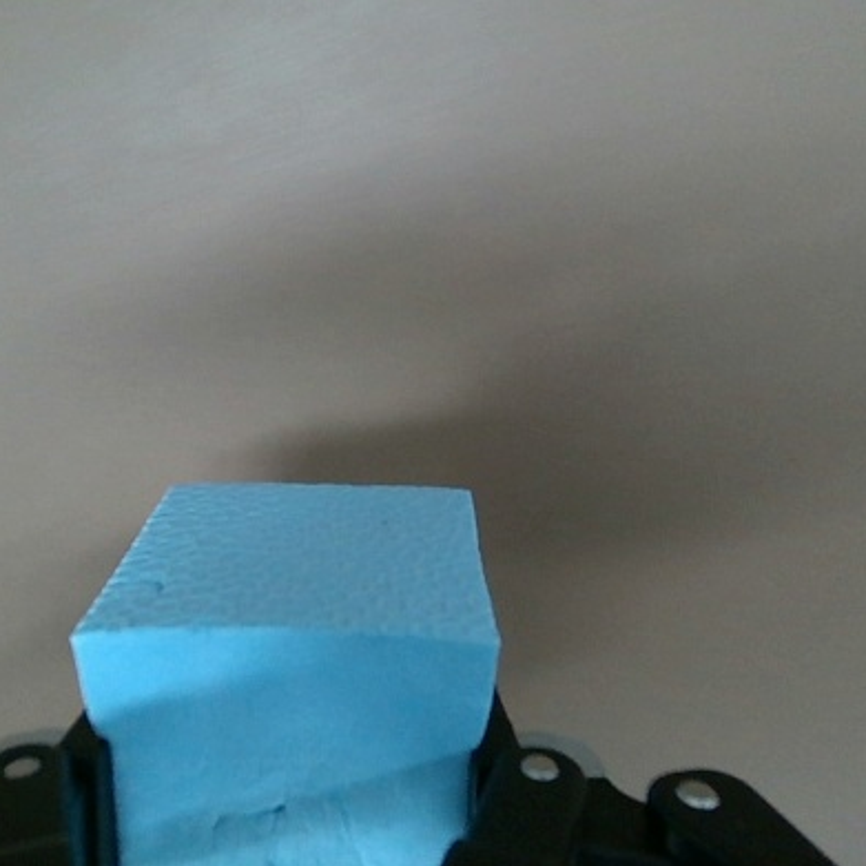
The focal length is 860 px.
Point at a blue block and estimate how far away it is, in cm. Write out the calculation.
Location: (286, 652)
Edge pixels: (80, 684), (492, 684)
Apparent size = 492 - 80 = 412 px
True size ≈ 5.9 cm
Depth = focal length * true size / apparent size = 860 * 5.9 / 412 = 12.3 cm
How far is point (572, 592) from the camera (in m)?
0.25
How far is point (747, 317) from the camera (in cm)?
22.4
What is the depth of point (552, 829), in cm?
9.9
